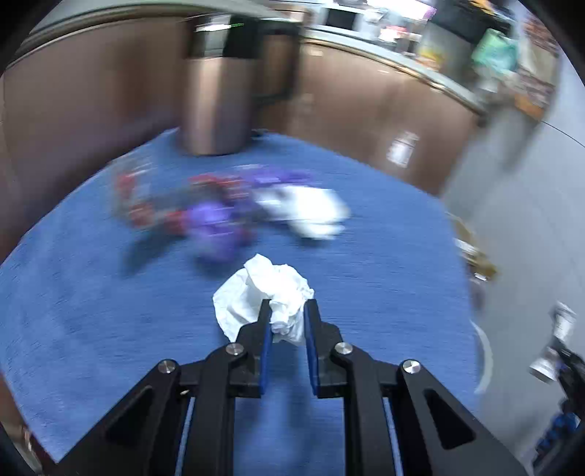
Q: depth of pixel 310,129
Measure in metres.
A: approximately 1.07 metres
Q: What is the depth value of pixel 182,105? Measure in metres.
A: approximately 0.28 metres
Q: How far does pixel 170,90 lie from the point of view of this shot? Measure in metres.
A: approximately 0.35 metres
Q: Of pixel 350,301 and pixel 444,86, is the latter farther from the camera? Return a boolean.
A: true
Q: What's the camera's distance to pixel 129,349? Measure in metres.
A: approximately 0.13 metres
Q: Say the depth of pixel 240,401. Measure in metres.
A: approximately 0.12 metres
